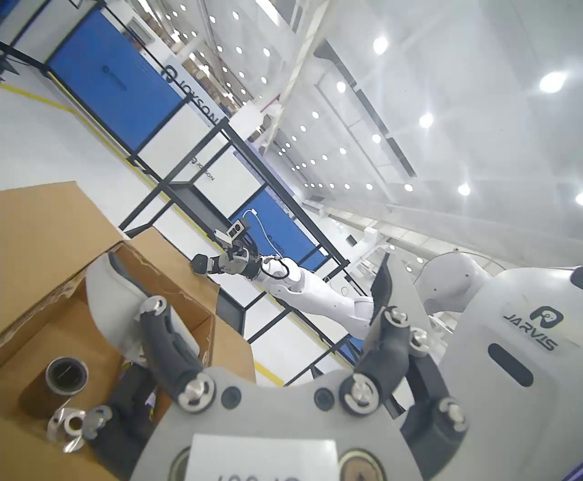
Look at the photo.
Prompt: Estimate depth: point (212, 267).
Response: ~0.54 m

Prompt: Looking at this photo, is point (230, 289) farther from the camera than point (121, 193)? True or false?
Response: True

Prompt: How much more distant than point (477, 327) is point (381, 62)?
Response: ~3.47 m

